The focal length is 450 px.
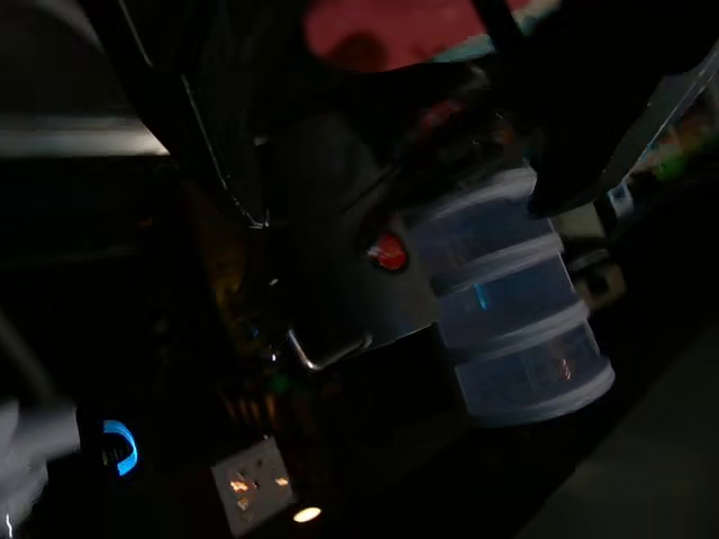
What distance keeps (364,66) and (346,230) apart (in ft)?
0.553

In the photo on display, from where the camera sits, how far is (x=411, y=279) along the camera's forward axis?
0.477 meters

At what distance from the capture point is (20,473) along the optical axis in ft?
0.802

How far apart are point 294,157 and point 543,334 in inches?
16.03

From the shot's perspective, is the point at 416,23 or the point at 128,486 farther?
the point at 128,486

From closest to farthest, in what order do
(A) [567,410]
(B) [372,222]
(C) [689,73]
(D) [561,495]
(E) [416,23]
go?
(C) [689,73] < (E) [416,23] < (B) [372,222] < (A) [567,410] < (D) [561,495]

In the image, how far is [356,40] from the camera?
30.0 centimetres

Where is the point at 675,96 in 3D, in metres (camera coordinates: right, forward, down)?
(0.049, 0.069, -0.028)

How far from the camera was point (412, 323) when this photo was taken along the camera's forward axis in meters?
0.465

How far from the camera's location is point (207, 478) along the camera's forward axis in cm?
51.4

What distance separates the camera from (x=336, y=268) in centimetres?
45.9

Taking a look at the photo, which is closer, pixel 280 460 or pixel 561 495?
pixel 280 460

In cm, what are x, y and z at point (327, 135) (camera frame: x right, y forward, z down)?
(-3.3, 46.7, -14.8)

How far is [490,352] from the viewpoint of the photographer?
2.053ft

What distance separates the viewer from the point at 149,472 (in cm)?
48.3

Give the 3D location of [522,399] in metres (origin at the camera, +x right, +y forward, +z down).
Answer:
(0.232, 0.626, 0.174)

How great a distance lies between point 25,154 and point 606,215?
3.236ft

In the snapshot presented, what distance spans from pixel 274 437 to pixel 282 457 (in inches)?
1.10

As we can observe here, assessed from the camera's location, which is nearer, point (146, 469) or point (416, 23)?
point (416, 23)

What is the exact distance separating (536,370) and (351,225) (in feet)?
1.237

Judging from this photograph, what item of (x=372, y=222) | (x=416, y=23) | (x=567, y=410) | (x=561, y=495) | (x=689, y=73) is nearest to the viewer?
(x=689, y=73)

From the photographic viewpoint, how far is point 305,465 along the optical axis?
23.07 inches

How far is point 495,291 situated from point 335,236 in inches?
12.09
